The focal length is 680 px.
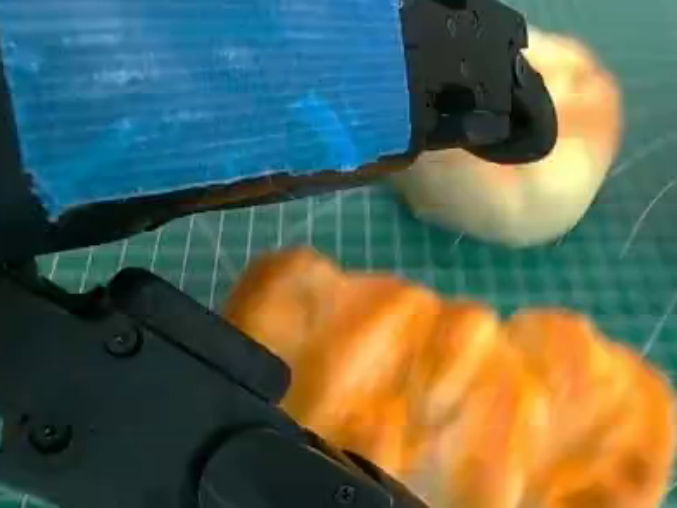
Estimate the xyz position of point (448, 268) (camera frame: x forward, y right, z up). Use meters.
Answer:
(0.215, 0.035, -0.005)

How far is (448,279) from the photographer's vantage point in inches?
8.37

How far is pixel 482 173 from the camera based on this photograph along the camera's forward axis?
20.7 centimetres

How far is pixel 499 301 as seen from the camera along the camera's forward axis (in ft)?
0.678

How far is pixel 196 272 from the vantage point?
21.6 cm

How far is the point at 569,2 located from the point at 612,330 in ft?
0.609

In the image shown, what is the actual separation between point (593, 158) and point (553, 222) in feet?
0.080

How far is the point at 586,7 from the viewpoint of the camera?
0.311m

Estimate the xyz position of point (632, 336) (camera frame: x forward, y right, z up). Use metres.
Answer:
(0.197, 0.089, -0.025)

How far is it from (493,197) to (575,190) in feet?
0.088

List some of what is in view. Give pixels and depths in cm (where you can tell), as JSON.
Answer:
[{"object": "bun", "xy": [539, 199], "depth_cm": 20.7}, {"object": "loaf", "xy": [472, 424]}]

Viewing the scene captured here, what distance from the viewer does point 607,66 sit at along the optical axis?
0.283 m

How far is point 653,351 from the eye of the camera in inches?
7.61

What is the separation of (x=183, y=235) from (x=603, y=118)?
0.142 m

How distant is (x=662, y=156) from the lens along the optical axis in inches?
9.76
